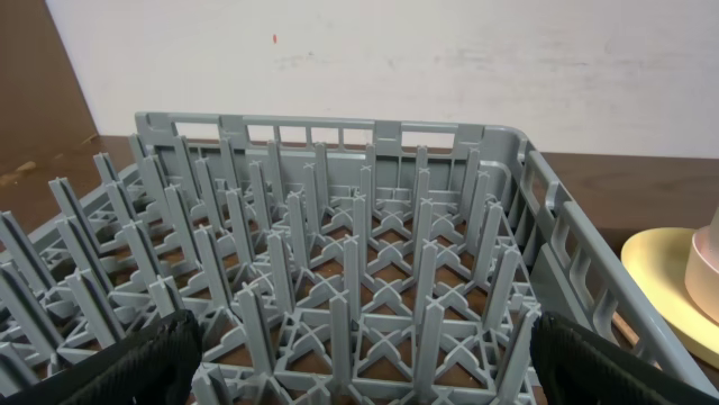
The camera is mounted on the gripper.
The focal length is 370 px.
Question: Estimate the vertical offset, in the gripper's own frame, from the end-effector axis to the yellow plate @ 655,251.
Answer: down: 12.6 cm

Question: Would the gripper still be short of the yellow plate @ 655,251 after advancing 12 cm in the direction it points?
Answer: yes

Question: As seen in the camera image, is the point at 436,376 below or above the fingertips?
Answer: below

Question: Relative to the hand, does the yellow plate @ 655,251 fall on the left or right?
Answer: right

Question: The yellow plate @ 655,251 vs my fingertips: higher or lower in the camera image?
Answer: higher

